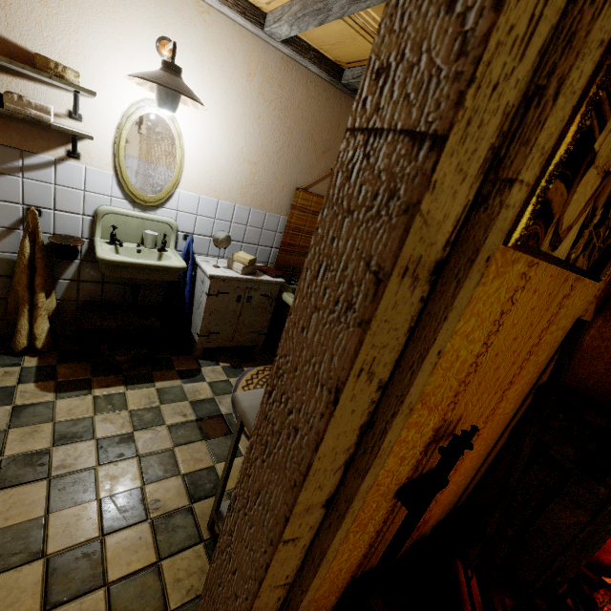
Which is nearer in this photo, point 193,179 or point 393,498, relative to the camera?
point 393,498

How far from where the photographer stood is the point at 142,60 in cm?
219

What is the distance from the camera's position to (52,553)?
4.46 feet

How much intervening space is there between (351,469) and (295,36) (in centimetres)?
321

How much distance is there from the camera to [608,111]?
65 centimetres

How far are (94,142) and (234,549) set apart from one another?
2.69 m

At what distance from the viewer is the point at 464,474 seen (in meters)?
1.61

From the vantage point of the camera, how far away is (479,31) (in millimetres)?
391

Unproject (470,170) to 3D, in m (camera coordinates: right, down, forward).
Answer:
(0.26, -0.21, 0.48)

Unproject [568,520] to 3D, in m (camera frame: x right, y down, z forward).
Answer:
(1.41, 1.15, 1.64)

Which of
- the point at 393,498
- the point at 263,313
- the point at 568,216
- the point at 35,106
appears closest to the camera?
the point at 568,216

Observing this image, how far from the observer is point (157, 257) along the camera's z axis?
2645 millimetres

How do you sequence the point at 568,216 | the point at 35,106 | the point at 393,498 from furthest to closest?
the point at 35,106
the point at 393,498
the point at 568,216

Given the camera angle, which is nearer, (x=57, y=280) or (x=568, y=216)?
(x=568, y=216)

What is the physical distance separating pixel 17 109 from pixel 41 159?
41 centimetres

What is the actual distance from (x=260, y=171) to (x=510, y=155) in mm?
2838

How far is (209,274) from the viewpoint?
2.64 metres

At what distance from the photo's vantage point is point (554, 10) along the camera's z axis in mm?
420

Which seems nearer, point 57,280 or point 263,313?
point 57,280

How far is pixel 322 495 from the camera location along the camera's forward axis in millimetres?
718

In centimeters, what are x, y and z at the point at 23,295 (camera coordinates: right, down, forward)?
(-208, -7, 225)

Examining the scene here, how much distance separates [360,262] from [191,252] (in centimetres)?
264

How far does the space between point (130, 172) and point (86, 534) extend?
7.76 ft
